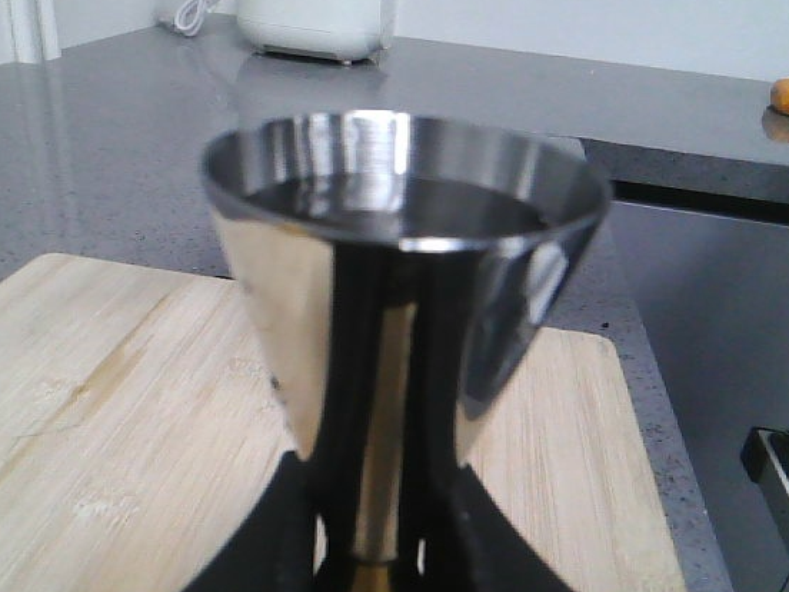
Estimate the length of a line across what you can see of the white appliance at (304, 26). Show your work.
True size ≈ 20.8 cm
Endpoints: (239, 26), (393, 26)
Size in the image = 393 - 239 = 154 px
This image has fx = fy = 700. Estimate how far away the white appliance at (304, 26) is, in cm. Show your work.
Depth = focal length * true size / size in the image = 700 * 20.8 / 154 = 94.5 cm
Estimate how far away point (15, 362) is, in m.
0.267
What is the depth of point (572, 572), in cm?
20.4
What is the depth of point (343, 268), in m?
0.064
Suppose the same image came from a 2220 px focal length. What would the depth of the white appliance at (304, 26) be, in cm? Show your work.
Depth = focal length * true size / size in the image = 2220 * 20.8 / 154 = 299.8 cm
